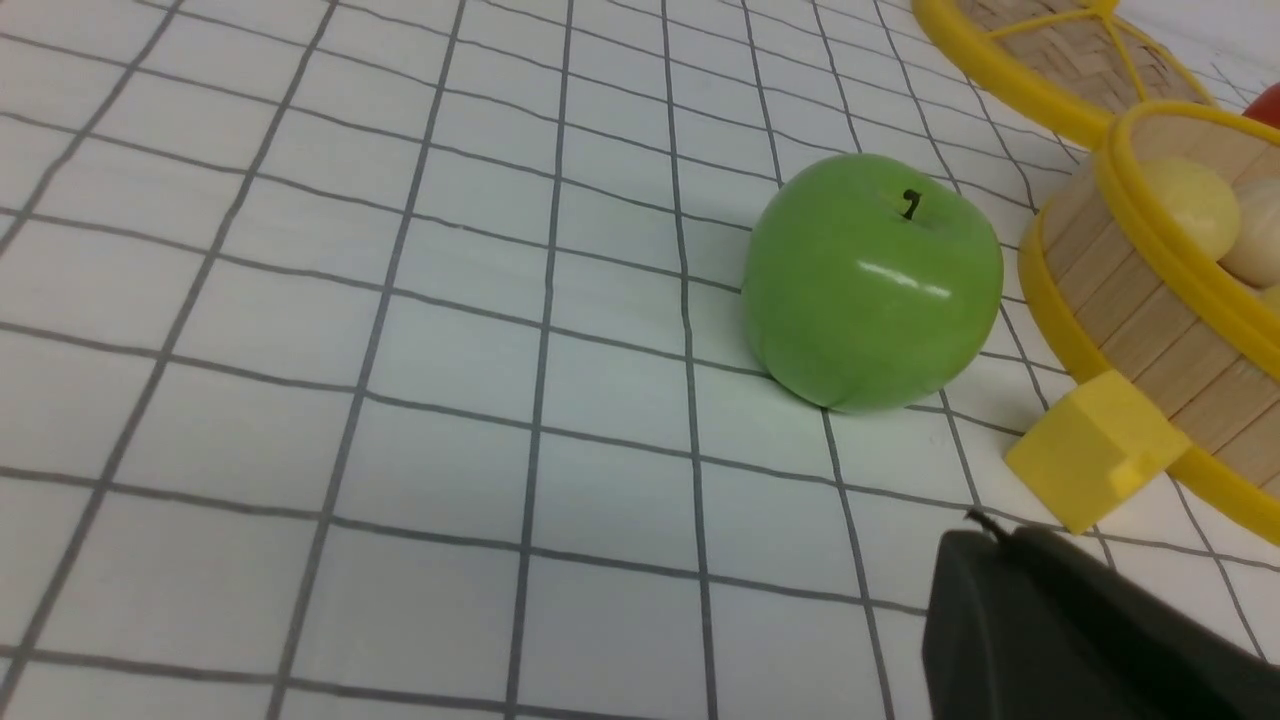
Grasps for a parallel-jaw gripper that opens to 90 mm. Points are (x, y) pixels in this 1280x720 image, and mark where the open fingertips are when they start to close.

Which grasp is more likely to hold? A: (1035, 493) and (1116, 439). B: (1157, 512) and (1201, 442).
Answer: A

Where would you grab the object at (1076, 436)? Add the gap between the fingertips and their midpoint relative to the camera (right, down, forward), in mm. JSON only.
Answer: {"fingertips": [[1025, 385], [1142, 552]], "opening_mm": 68, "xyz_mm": [147, 31, 306]}

